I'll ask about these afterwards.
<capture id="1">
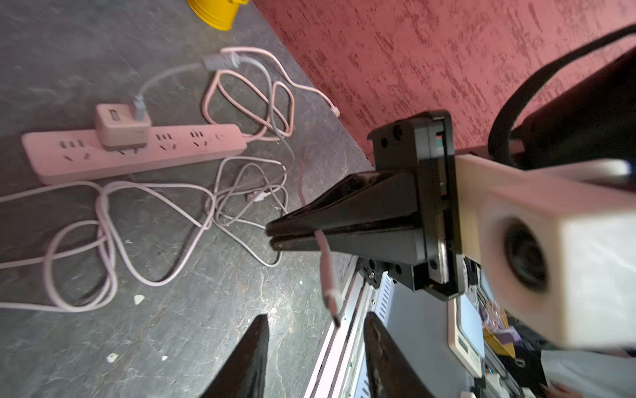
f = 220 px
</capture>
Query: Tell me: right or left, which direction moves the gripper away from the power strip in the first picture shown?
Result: right
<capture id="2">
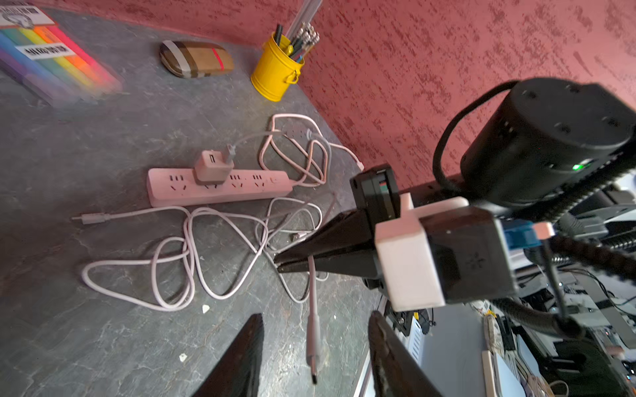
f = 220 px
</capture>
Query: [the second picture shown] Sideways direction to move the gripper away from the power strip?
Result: right
